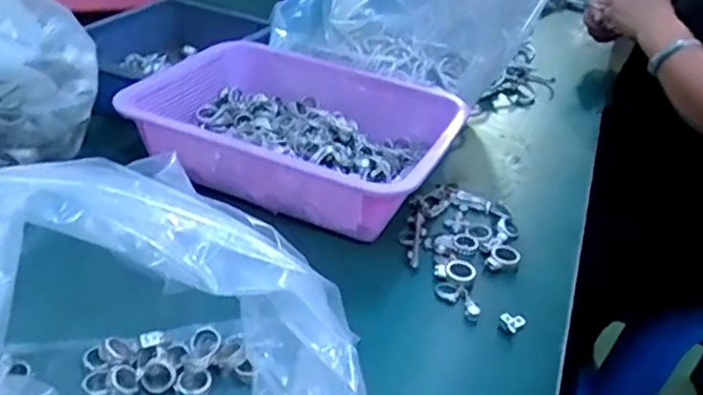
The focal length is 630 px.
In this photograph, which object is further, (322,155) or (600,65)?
(600,65)

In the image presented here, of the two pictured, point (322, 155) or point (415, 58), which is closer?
point (322, 155)

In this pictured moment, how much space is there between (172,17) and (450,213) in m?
0.500

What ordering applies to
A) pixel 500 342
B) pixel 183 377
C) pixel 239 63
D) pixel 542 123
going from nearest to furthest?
pixel 183 377 < pixel 500 342 < pixel 239 63 < pixel 542 123

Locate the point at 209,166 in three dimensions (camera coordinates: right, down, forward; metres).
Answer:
(-0.135, -0.030, 0.602)

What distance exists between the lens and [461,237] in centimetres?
58.6

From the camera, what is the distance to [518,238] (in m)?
0.599

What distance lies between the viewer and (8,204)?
0.992 ft

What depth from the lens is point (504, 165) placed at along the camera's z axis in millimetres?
727

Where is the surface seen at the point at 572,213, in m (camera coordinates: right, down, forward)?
(0.234, 0.017, 0.669)

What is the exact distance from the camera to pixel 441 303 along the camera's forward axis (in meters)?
0.521

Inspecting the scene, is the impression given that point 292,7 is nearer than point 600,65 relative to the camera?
Yes

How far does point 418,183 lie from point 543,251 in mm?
147

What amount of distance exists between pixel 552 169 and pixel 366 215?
0.283 metres

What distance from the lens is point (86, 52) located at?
530 millimetres

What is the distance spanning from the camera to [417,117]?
684mm

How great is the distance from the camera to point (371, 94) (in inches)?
27.67

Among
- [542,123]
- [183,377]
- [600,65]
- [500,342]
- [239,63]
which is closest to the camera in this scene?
[183,377]

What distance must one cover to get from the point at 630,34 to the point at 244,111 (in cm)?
54.1

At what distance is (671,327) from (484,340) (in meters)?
0.660

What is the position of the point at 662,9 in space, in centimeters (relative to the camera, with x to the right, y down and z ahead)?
(38.5, -23.4, 78.5)

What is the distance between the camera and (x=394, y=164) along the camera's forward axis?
0.653m

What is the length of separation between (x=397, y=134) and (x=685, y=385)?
1.032 m
